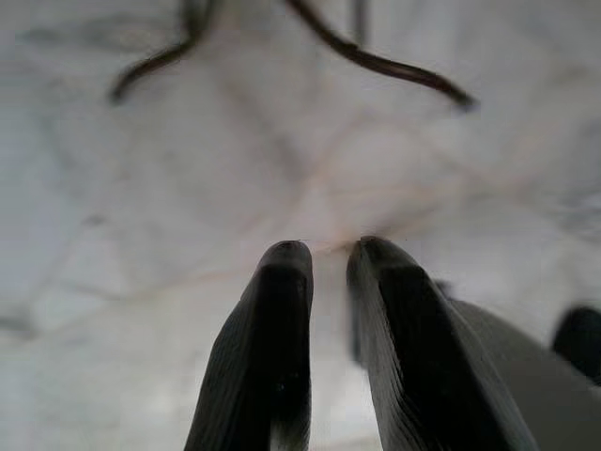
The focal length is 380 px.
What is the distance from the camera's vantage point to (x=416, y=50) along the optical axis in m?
0.724

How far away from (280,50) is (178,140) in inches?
10.30

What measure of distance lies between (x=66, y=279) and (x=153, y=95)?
0.388 m

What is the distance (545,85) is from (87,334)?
3.190 feet

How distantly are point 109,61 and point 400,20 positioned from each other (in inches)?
22.65

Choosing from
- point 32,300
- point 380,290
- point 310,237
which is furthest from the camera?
point 32,300

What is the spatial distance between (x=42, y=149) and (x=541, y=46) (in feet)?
3.270

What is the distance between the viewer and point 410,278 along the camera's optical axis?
0.071 metres

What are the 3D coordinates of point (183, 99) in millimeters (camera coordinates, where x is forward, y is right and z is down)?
(746, -234, -247)

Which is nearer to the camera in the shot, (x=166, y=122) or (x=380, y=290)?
(x=380, y=290)

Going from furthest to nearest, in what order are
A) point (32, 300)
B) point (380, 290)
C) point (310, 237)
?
point (32, 300), point (310, 237), point (380, 290)

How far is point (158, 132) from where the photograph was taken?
74.2cm

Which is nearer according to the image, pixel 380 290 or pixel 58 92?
pixel 380 290

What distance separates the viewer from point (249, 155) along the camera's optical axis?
719 mm

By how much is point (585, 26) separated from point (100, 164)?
0.979 metres

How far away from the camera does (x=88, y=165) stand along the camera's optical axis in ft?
2.449

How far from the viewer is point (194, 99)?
2.445 ft

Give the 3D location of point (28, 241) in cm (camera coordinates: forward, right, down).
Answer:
(74.2, -53.4, 2.8)

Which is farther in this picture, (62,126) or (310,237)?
(62,126)

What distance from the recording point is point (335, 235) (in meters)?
0.625

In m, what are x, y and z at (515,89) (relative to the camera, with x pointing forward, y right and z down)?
(0.731, 0.402, -0.261)

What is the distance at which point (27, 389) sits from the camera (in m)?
0.700

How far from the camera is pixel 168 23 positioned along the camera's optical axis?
0.760 metres
